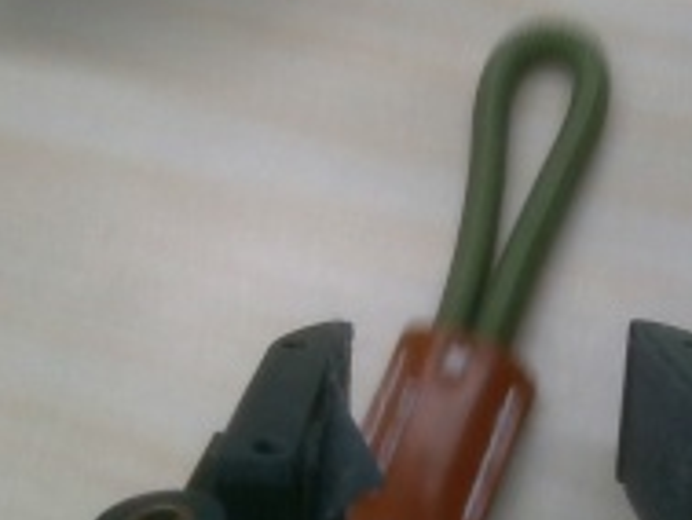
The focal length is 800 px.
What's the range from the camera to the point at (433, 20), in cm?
16.6 centimetres.
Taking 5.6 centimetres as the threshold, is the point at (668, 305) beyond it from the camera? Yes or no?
Yes.
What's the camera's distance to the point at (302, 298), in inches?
5.9 inches.
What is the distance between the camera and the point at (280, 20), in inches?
6.9 inches.
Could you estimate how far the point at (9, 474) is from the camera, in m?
0.154 metres.
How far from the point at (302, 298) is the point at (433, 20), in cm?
6.4 centimetres.
